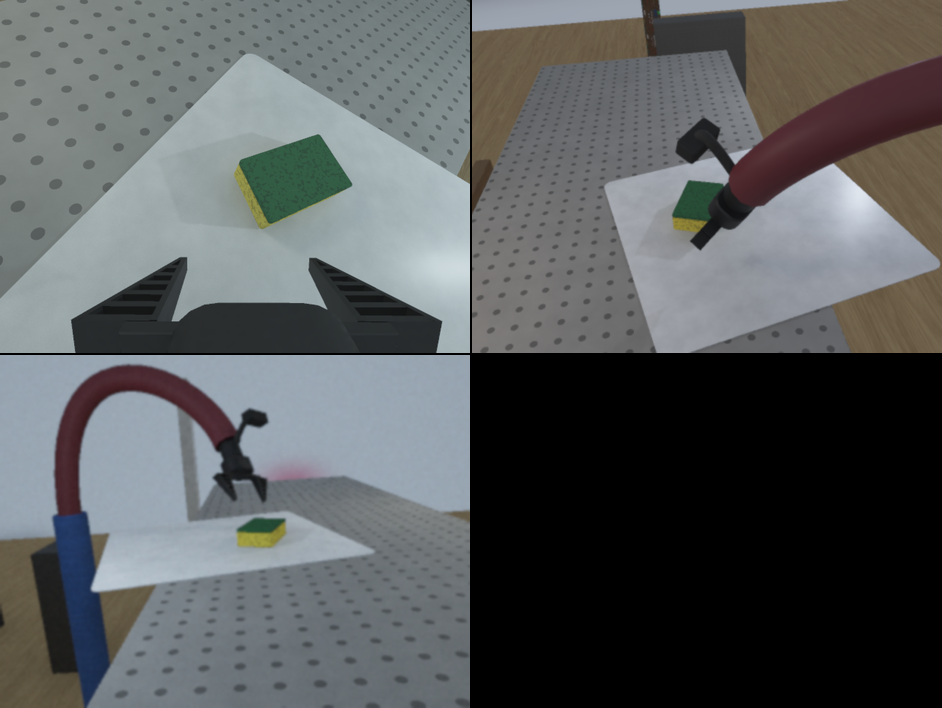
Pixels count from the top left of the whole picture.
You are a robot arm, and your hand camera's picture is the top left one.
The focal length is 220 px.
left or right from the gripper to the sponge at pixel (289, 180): right
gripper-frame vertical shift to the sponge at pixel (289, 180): up by 4.3 centimeters
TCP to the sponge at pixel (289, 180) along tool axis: 7.2 centimeters
